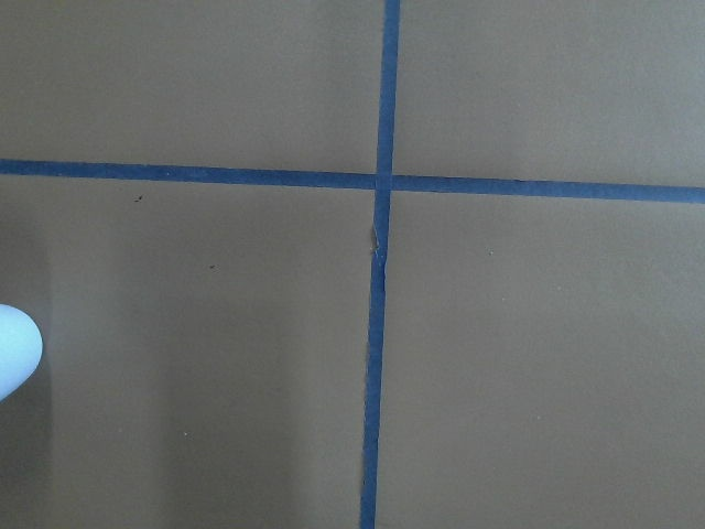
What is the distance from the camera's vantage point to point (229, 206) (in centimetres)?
33.3

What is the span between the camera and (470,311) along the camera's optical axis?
33.4 centimetres

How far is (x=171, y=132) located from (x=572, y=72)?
0.863 feet

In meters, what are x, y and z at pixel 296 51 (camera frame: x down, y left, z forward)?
(-0.137, 0.037, 0.330)

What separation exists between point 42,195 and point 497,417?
0.332 metres

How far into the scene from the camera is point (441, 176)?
332 mm

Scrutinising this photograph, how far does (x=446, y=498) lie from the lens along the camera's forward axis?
0.337m

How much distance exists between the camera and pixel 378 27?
32.9 cm

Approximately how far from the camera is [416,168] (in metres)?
0.332

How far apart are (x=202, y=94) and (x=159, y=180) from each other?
6.2cm

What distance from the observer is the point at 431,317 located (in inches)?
13.16

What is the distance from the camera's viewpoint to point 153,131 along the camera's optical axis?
332 mm

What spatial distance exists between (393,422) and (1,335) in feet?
0.801

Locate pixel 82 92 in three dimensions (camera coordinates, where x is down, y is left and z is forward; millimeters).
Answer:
(-111, 177, 331)

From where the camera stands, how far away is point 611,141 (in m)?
0.331

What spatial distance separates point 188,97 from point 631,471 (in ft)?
1.249

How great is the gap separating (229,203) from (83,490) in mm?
215

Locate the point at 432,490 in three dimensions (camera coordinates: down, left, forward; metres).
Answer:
(0.151, -0.052, 0.337)
